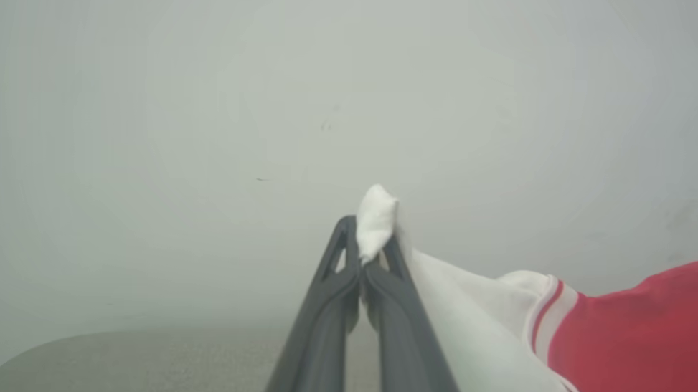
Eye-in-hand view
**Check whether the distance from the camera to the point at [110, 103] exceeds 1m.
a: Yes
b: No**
b

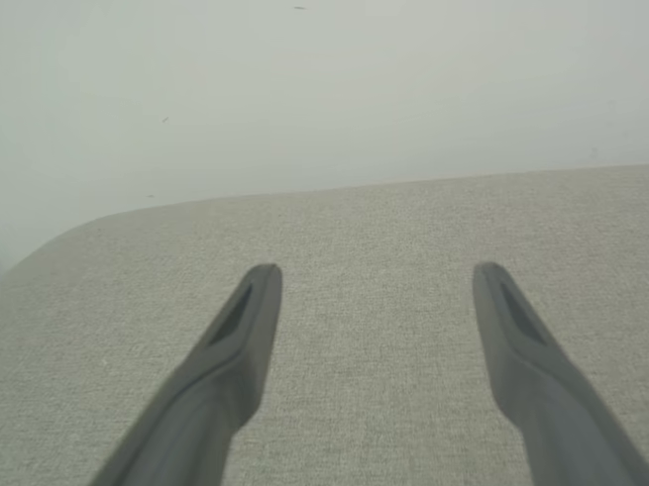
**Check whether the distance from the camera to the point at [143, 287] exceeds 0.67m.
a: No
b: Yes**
a

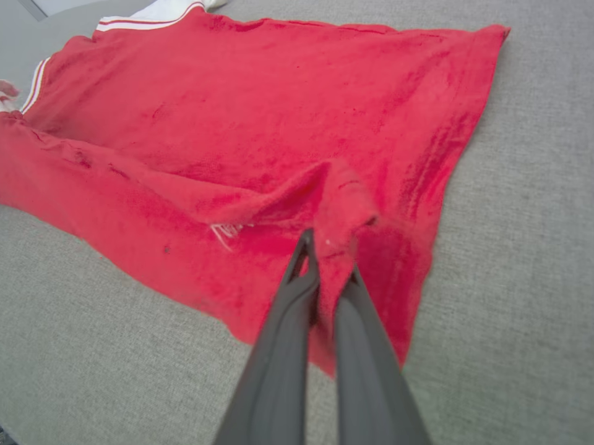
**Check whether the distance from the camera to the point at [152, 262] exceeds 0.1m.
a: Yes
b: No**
a

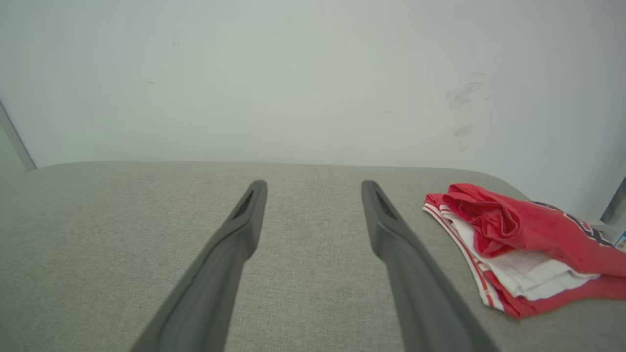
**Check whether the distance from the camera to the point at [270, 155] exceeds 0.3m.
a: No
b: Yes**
b

